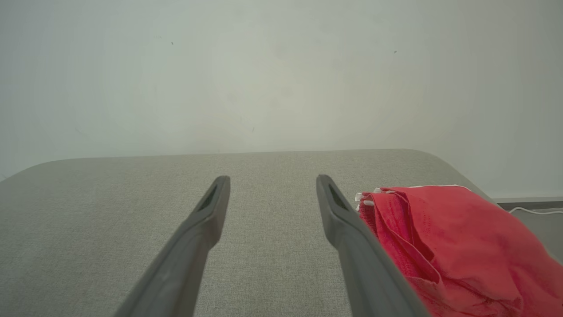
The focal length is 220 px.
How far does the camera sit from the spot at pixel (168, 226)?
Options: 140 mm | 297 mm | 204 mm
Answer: 297 mm
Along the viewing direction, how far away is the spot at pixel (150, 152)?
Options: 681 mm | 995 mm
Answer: 681 mm
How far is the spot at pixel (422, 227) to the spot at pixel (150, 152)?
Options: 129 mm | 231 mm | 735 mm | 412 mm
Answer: 735 mm
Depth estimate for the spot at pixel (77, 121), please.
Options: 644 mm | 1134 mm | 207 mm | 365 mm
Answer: 644 mm
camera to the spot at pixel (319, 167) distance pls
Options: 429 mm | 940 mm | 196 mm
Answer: 429 mm
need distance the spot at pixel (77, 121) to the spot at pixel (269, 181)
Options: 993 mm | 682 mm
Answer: 682 mm
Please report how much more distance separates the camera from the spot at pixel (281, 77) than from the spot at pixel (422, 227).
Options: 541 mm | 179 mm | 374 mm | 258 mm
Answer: 374 mm
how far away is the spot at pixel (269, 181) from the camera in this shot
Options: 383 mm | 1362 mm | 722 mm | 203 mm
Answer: 383 mm
